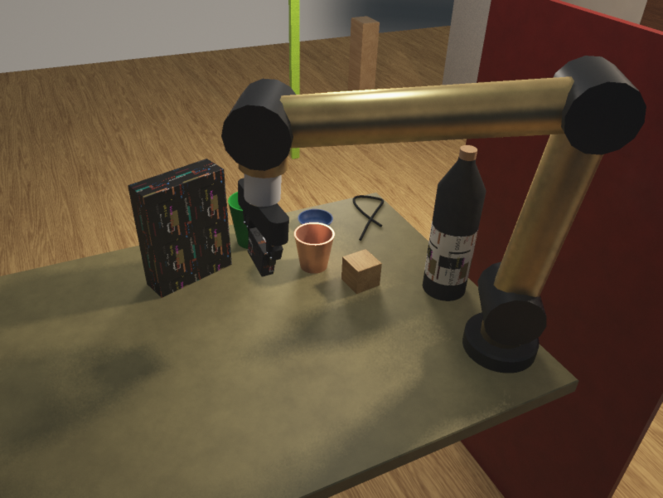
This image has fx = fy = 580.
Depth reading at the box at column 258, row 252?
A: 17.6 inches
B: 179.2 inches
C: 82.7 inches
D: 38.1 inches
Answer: D
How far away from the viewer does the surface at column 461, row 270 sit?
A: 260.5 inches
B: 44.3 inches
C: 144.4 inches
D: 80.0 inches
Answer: B
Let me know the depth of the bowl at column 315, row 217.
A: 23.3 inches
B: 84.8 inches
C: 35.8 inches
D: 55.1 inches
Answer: D
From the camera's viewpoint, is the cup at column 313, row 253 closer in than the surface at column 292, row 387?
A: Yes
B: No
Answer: B
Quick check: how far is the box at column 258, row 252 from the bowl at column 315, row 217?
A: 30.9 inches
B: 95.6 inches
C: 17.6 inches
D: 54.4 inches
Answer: C
